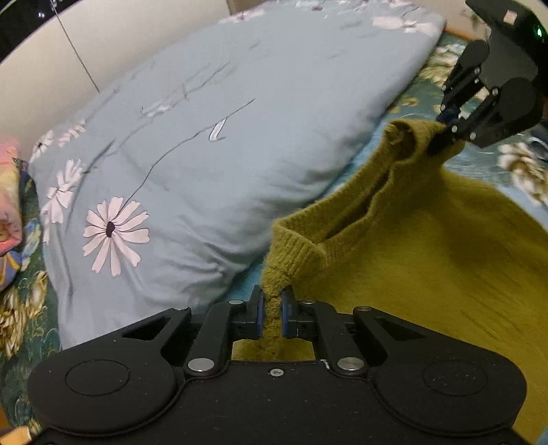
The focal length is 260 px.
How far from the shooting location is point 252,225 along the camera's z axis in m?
0.289

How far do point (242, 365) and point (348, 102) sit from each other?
41.9cm

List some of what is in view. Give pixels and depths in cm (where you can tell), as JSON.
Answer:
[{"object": "teal flowered bedsheet", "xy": [514, 164]}, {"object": "cream wall", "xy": [85, 51]}, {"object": "pink folded cloth", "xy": [8, 205]}, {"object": "mustard-yellow knitted sweater", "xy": [427, 246], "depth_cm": 26.6}]

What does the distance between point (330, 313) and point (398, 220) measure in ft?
0.785

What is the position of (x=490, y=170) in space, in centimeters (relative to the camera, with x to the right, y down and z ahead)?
(35.6, -9.7, 31.1)

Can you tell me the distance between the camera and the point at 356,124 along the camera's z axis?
35.9 centimetres

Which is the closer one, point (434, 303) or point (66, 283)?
point (434, 303)

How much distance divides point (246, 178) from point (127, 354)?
26.8cm

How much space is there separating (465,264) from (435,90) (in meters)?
0.427

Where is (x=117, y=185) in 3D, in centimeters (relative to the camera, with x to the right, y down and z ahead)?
(-27.7, -7.4, 37.5)

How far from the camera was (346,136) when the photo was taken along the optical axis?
1.147ft

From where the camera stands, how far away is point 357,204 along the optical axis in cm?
18.9

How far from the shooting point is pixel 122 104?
60.2cm

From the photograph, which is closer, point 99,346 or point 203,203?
point 99,346

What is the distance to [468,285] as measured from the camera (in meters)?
0.228

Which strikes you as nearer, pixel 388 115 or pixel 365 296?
pixel 365 296

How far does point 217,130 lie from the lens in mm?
403

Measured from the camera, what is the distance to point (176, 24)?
1088mm
